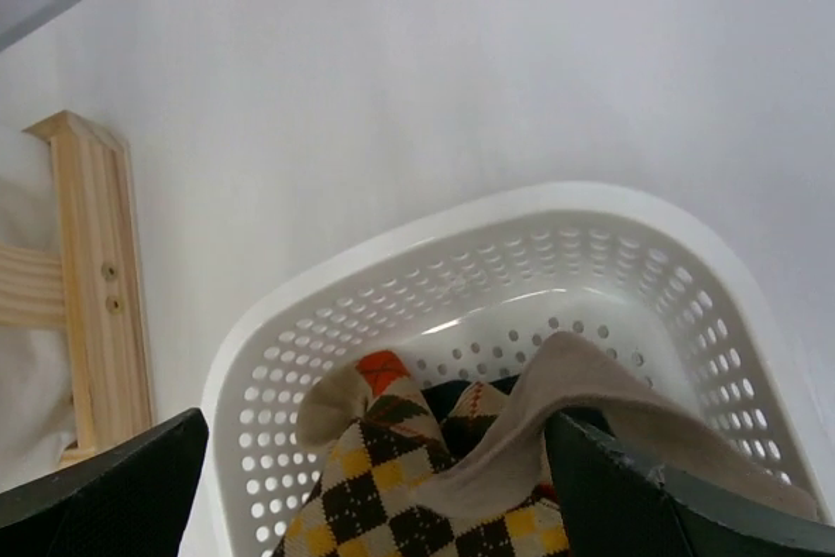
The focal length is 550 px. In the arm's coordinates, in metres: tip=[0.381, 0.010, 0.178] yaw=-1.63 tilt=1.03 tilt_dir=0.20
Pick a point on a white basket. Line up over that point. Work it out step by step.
White basket: at (240, 367)
Spot straight below the gripper: (468, 412)
Error right in the picture ≈ -0.103 m
Error up in the picture ≈ 0.020 m
Picture right, in the arm's axes = (cos(yaw), sin(yaw)) = (cos(-1.63), sin(-1.63)) = (-0.059, -0.998)
Picture up, in the arm's axes = (-sin(yaw), cos(yaw)) = (0.998, -0.059)
Move = error right × picture right + error up × picture up = -0.103 × (-0.059, -0.998) + 0.020 × (0.998, -0.059) = (0.026, 0.102) m
New position = tip + move = (0.381, 0.010) + (0.026, 0.102) = (0.407, 0.112) m
Length of the move = √(0.026² + 0.102²) = 0.105 m
Lined up before the move (within 0.02 m)? 0.105 ≥ 0.02, so no
